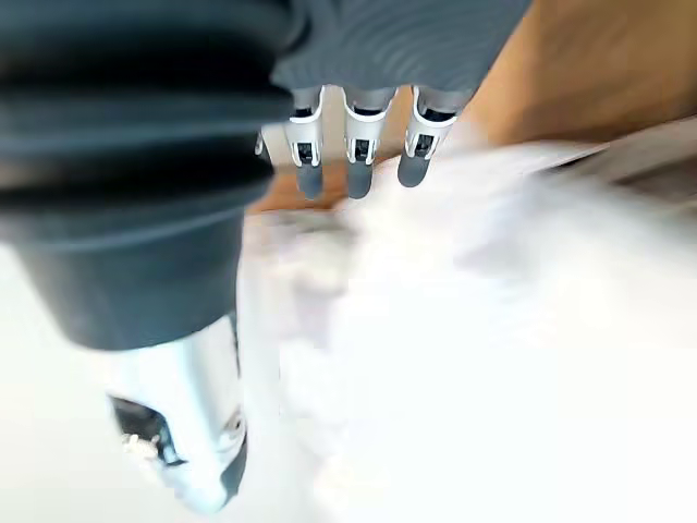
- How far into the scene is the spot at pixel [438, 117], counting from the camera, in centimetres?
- I'd estimate 11.4 cm.
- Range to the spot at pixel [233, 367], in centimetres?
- It's about 7.4 cm away.
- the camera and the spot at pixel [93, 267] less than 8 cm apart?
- yes
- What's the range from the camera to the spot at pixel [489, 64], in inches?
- Close to 2.7 in.
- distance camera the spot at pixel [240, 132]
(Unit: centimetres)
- Depth: 5.2 cm.
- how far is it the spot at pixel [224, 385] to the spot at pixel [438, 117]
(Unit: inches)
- roughly 4.2 in
